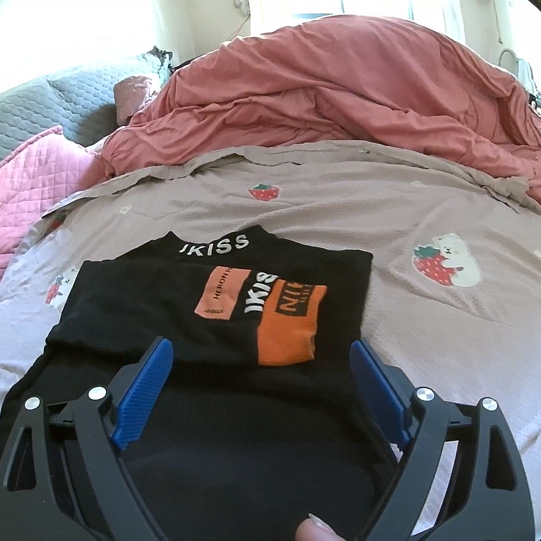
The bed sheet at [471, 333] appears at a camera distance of 181 millimeters.
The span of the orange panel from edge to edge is 51 millimeters.
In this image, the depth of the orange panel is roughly 218 millimeters.
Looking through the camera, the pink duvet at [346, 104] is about 440 millimeters away.
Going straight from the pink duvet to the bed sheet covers 496 millimeters.
